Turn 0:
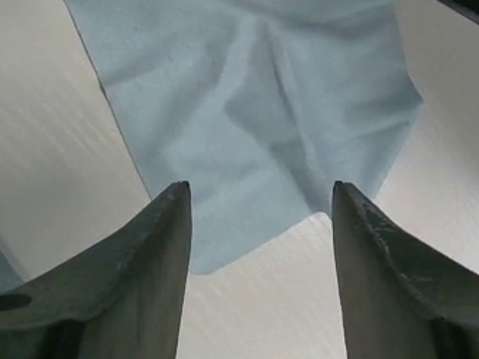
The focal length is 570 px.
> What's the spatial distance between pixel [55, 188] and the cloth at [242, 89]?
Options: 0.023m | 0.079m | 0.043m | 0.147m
0.079m
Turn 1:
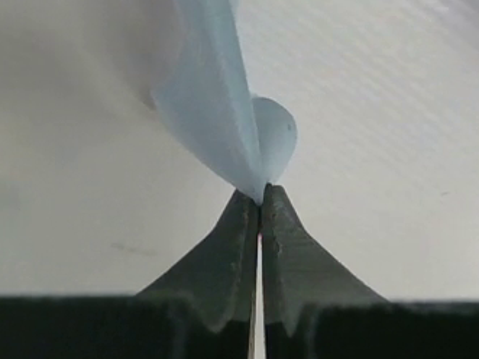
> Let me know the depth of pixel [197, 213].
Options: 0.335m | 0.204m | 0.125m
0.204m
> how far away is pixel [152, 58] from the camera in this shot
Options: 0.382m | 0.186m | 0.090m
0.186m
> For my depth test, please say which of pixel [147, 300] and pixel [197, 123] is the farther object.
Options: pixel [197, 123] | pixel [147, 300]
pixel [197, 123]
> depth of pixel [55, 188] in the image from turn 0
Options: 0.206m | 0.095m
0.206m
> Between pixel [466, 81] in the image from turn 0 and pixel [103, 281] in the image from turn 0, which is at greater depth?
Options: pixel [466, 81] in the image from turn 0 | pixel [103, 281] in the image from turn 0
pixel [466, 81] in the image from turn 0
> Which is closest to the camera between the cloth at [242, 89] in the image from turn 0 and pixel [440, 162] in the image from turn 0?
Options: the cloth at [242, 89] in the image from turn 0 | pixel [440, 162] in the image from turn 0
the cloth at [242, 89] in the image from turn 0
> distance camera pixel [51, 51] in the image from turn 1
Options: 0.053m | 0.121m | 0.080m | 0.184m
0.184m
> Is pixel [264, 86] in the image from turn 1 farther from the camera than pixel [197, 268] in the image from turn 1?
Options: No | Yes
Yes
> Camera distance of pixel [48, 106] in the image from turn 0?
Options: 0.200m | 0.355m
0.200m
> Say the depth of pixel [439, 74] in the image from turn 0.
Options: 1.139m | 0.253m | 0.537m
0.253m
